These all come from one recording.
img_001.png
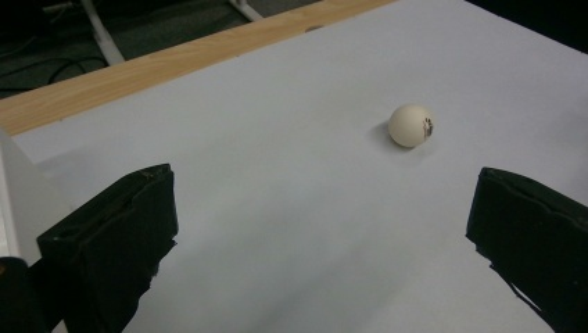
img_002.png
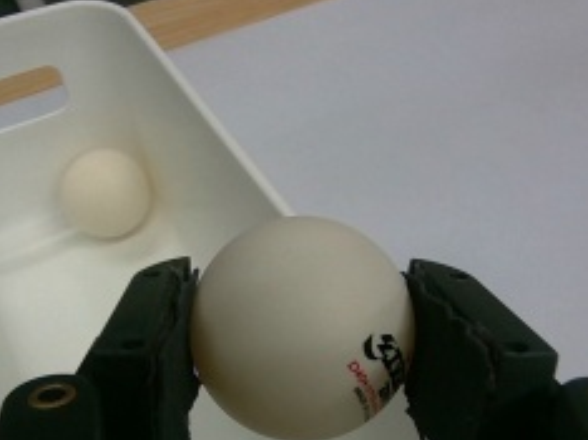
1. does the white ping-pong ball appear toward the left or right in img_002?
left
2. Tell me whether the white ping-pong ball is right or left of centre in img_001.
right
